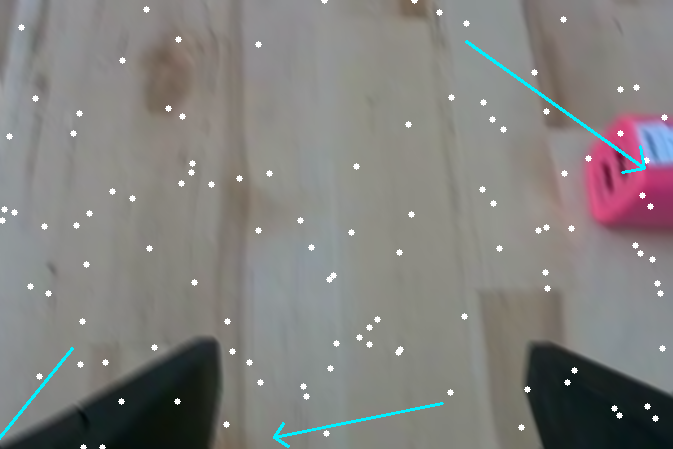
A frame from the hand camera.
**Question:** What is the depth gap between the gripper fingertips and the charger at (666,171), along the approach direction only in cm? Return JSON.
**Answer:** {"result_cm": 8.9}

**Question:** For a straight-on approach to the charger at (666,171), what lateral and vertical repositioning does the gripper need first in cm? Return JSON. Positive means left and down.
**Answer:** {"left_cm": -10.6, "down_cm": -2.7}

